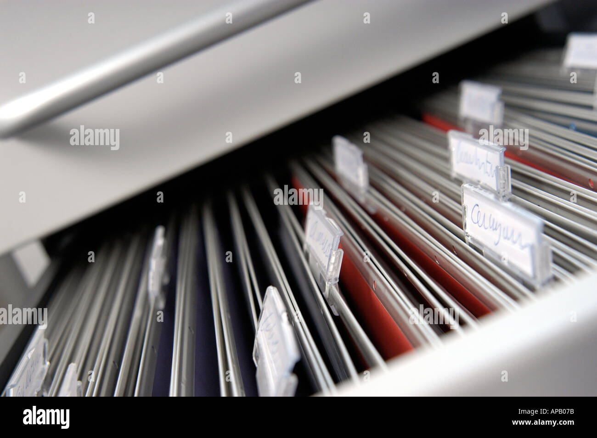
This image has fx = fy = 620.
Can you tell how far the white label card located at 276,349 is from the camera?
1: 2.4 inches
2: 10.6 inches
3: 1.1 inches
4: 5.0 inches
2
